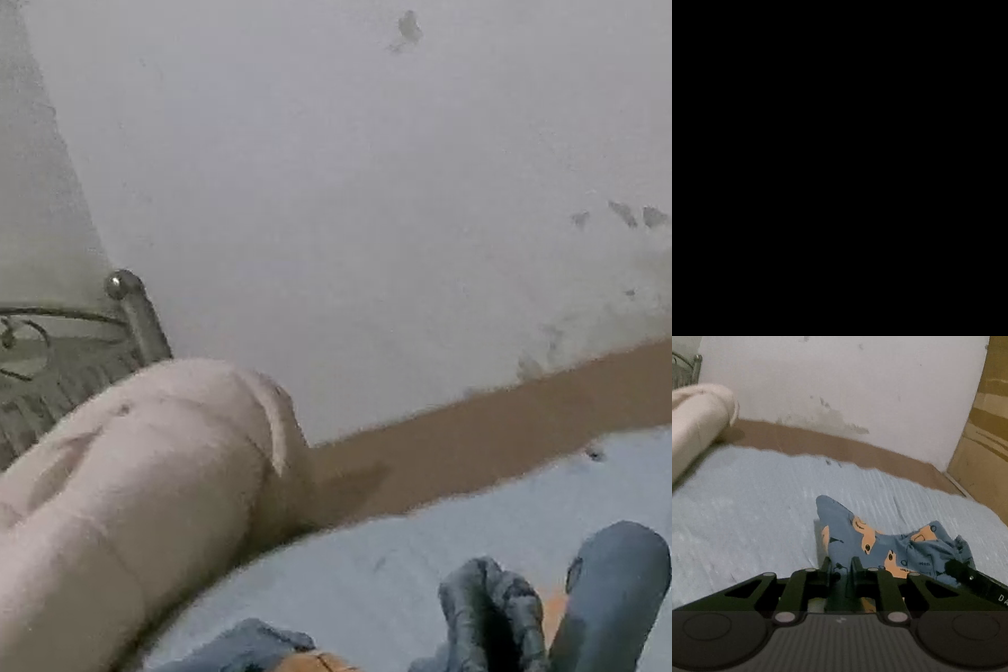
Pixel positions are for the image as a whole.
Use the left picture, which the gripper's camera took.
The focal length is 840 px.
### Find how much deeper the spot at pixel x=280, y=115 is than the rolled cream blanket seen at x=0, y=590 in this image.
A: 1088 millimeters B: 2872 millimeters C: 4665 millimeters D: 1768 millimeters
A

### How far back from the lens is the gathered elastic waistband seen at x=494, y=645?
A: 269 millimeters B: 74 millimeters C: 141 millimeters
C

### What's the depth to the spot at pixel x=156, y=519?
A: 802 millimeters B: 257 millimeters C: 454 millimeters
A

### Tell me the distance from the viewpoint to the spot at pixel x=271, y=537.
A: 4328 millimeters B: 2107 millimeters C: 1026 millimeters
C

### The spot at pixel x=201, y=33 further away than the spot at pixel x=34, y=456?
A: Yes B: No
A

### Give me the depth of the spot at pixel x=370, y=193.
A: 1648 millimeters B: 3307 millimeters
A

